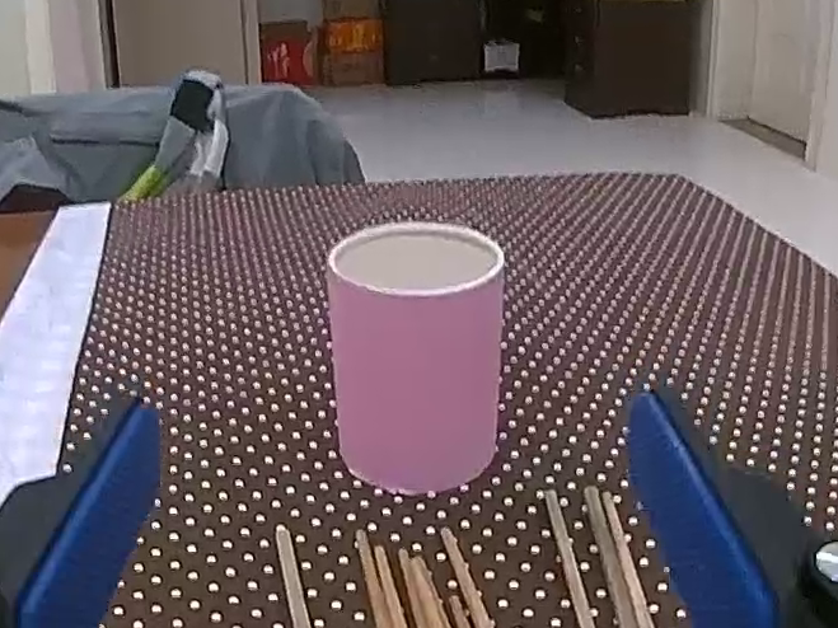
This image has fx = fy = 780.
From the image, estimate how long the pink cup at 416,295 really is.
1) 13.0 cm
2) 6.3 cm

1) 13.0 cm

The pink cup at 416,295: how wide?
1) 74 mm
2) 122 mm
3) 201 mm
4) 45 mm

1) 74 mm

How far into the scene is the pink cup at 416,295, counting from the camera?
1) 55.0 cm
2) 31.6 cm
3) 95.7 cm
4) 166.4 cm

2) 31.6 cm

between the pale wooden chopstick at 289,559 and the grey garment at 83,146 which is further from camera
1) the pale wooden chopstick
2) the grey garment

2) the grey garment

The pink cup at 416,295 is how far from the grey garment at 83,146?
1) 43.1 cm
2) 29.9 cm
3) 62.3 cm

3) 62.3 cm

